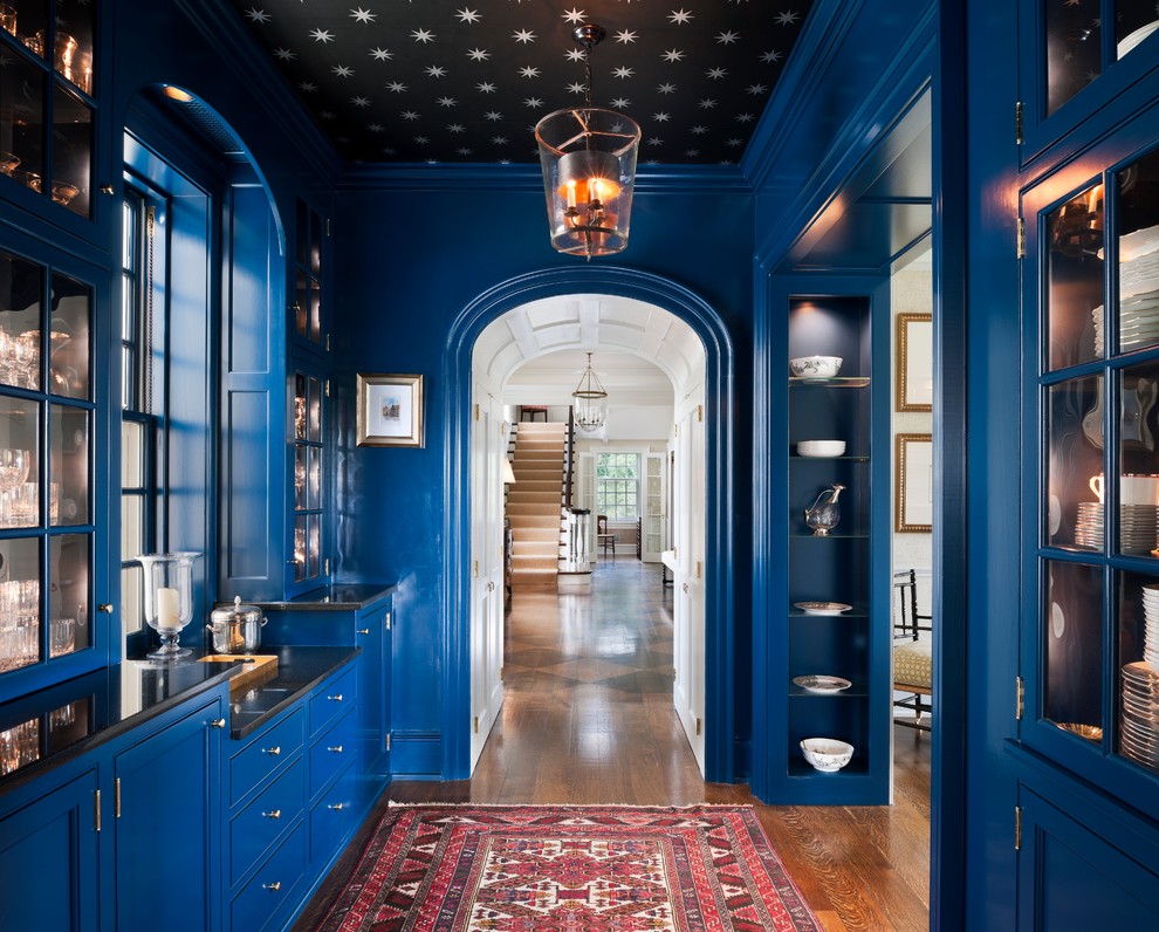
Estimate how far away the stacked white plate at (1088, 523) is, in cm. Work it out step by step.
Endpoints: (1090, 502), (1088, 549)
Actual size: about 8.1 cm
Apparent size = sqrt((1090 - 1088)^2 + (549 - 502)^2) = 47 px
Focal length: about 810 px
Distance = focal length * actual size / apparent size = 810 * 8.1 / 47 = 139.6 cm
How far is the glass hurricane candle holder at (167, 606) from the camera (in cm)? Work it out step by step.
Endpoints: (168, 553), (177, 660)
Actual size: about 36.3 cm
Apparent size = sqrt((177 - 168)^2 + (660 - 553)^2) = 107 px
Distance = focal length * actual size / apparent size = 810 * 36.3 / 107 = 274.8 cm
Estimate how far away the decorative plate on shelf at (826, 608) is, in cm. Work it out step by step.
Endpoints: (793, 606), (851, 608)
Actual size: about 28.2 cm
Apparent size = sqrt((851 - 793)^2 + (608 - 606)^2) = 58 px
Distance = focal length * actual size / apparent size = 810 * 28.2 / 58 = 393.8 cm
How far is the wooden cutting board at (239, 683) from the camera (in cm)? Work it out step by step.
Endpoints: (198, 660), (278, 660)
Actual size: about 28.1 cm
Apparent size = 278 - 198 = 80 px
Distance = focal length * actual size / apparent size = 810 * 28.1 / 80 = 284.5 cm
